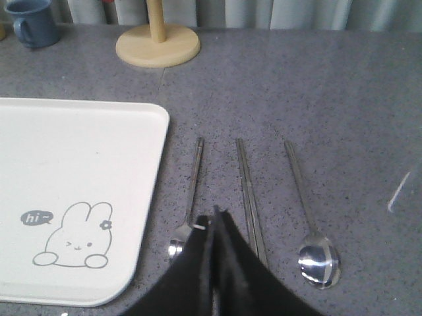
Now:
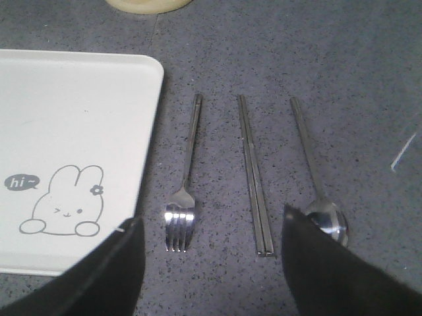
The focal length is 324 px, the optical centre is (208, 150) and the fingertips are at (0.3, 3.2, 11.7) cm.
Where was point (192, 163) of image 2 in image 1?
[195, 200]
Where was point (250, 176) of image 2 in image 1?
[248, 212]
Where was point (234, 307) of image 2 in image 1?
out of view
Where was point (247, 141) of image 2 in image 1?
[245, 180]
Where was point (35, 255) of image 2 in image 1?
[47, 286]
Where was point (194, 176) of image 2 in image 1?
[196, 211]
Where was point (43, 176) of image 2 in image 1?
[57, 212]
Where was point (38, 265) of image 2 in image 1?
[50, 295]
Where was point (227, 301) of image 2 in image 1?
out of view
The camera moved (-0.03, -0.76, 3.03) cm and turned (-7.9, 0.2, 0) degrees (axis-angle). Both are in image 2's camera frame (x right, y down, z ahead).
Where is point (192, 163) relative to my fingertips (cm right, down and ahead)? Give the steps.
Same point in image 1: (195, 200)
Lens distortion: small
Without the rotation = (195, 200) rotated by (7.9, -0.2, 0) degrees = (194, 155)
Shift in y = 155 - 163 = -8 px, too small to triangulate
Depth ≈ 32.0 cm
Right of the camera = (x - centre x) × depth / focal length = (192 - 208) × 32.0 / 324 = -1.6 cm
Down from the camera = (y - centre y) × depth / focal length = (163 - 150) × 32.0 / 324 = 1.3 cm
Offset = (right, down, depth) - fingertips = (-1.6, 1.3, 32.0) - (0.3, 3.2, 11.7) = (-1.9, -1.9, 20.3) cm
Between the fingers? no
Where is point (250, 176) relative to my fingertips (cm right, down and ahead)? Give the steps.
Same point in image 1: (248, 212)
Lens distortion: small
Without the rotation = (248, 212) rotated by (7.9, -0.2, 0) degrees = (246, 167)
Shift in y = 167 - 176 = -9 px, too small to triangulate
Depth ≈ 30.9 cm
Right of the camera = (x - centre x) × depth / focal length = (250 - 208) × 30.9 / 324 = 4.0 cm
Down from the camera = (y - centre y) × depth / focal length = (176 - 150) × 30.9 / 324 = 2.5 cm
Offset = (right, down, depth) - fingertips = (4.0, 2.5, 30.9) - (0.3, 3.2, 11.7) = (3.7, -0.7, 19.2) cm
Between the fingers? no
